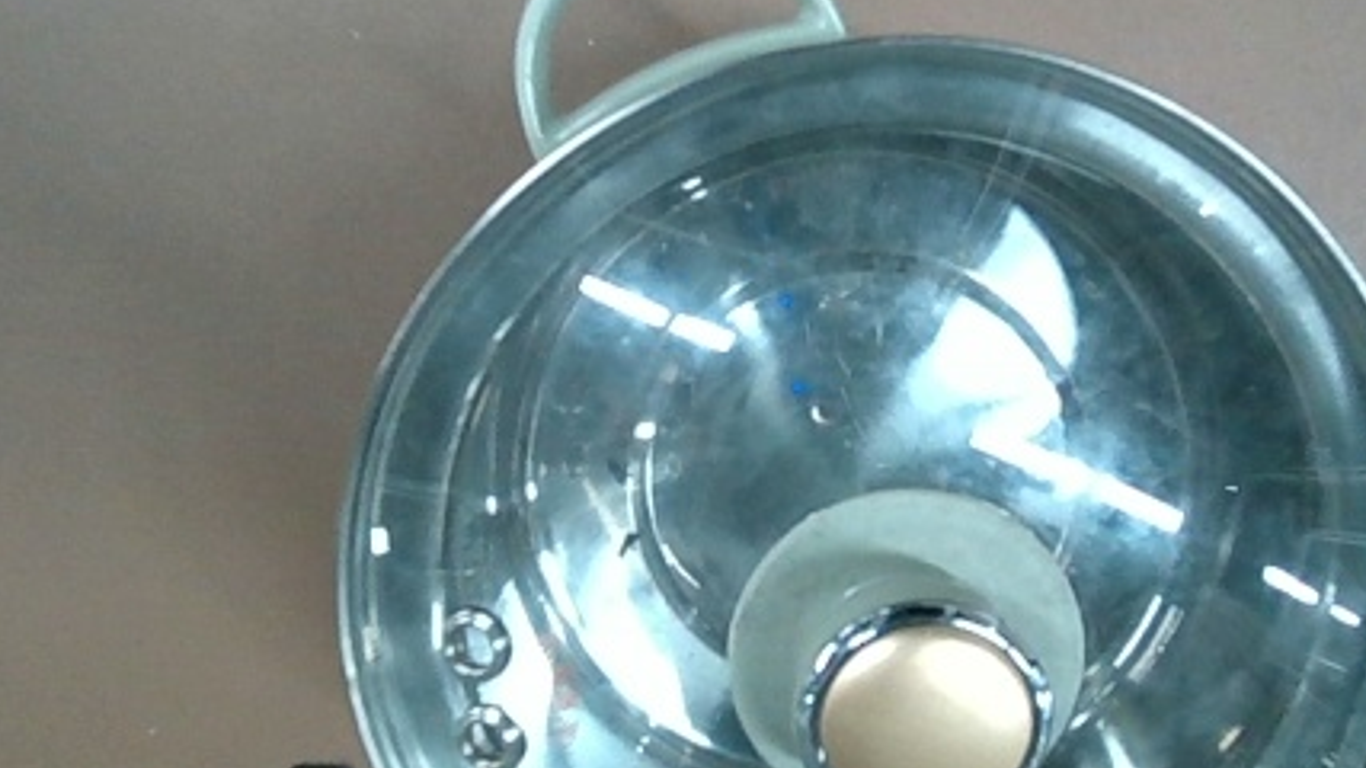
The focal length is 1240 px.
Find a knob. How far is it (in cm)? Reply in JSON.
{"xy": [926, 718], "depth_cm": 21.4}
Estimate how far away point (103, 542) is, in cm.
39.3
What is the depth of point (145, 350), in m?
0.384
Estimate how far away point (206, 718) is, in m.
0.405
